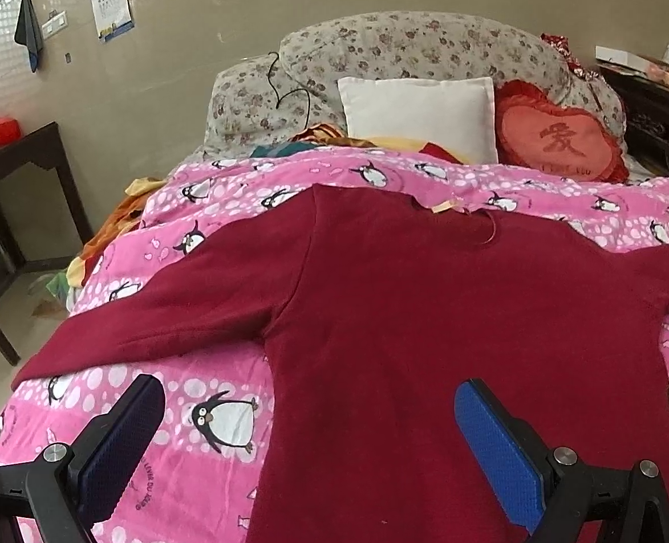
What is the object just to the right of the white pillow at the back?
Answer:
It is a red heart-shaped cushion.
Could you estimate how far the white pillow seen at x=419, y=113 is from the camera?
Answer:
77 cm from the camera.
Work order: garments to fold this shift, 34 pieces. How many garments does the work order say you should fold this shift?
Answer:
34 pieces
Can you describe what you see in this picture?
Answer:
A dark red long-sleeved top is spread out on a pink penguin-print cover, with cushions and a floral-patterned backrest behind it and two gripper fingers in the foreground.
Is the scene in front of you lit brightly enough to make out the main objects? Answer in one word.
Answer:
Yes
